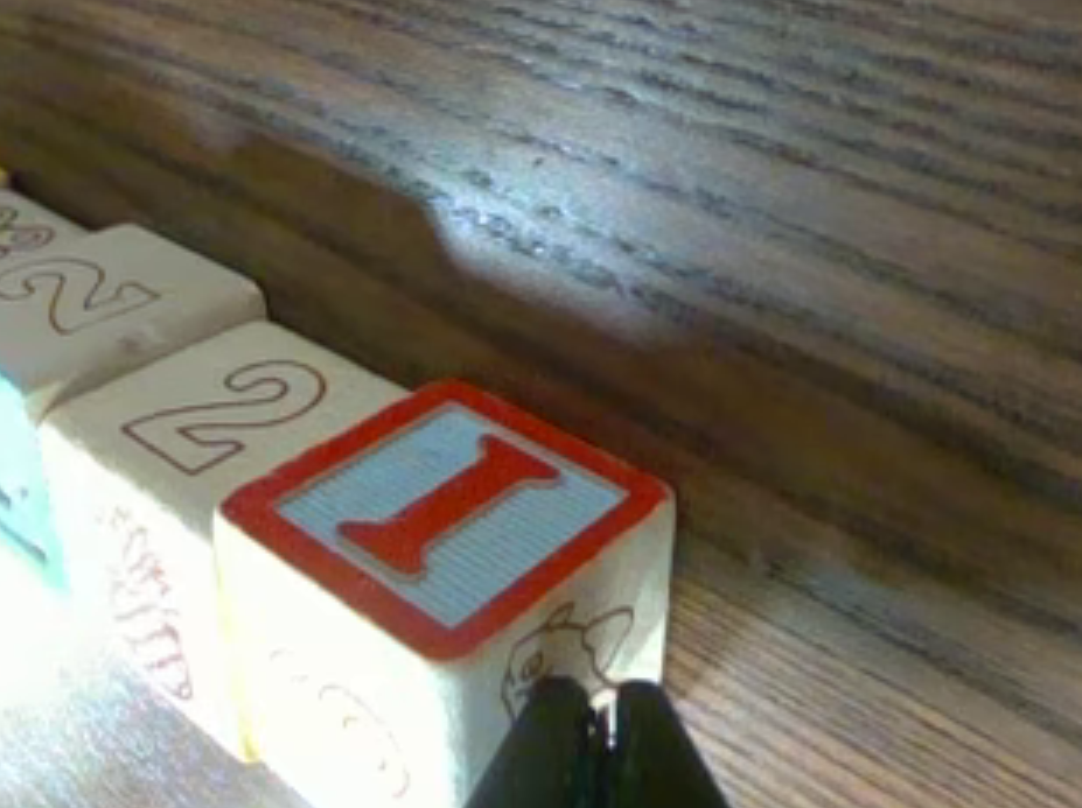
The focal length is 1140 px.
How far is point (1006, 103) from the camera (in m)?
0.073
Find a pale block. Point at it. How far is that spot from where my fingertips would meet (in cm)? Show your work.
Where the fingertips would meet: pixel (589, 735), depth ≈ 9.5 cm
Pale block: pixel (187, 428), depth ≈ 11.4 cm
Forward = object depth − fingertip depth = 11.4 − 9.5 = 1.9 cm
Right of the fingertips ≈ -4.1 cm
Down from the fingertips ≈ -2.4 cm
Straight-line distance = √(forward² + right² + down²) = √(1.9² + (-4.1)² + (-2.4)²) = 5.1 cm
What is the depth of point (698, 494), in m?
0.103
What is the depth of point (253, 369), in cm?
12.5
